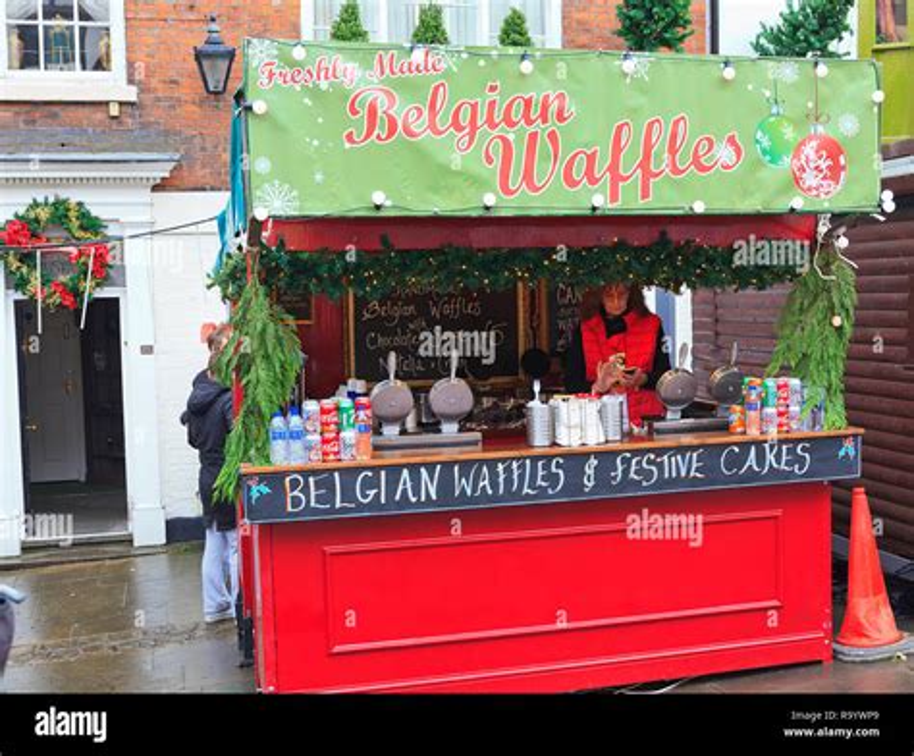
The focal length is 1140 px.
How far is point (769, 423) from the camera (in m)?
6.328
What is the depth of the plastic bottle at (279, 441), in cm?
566.0
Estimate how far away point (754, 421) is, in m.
6.359
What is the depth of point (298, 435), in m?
5.672
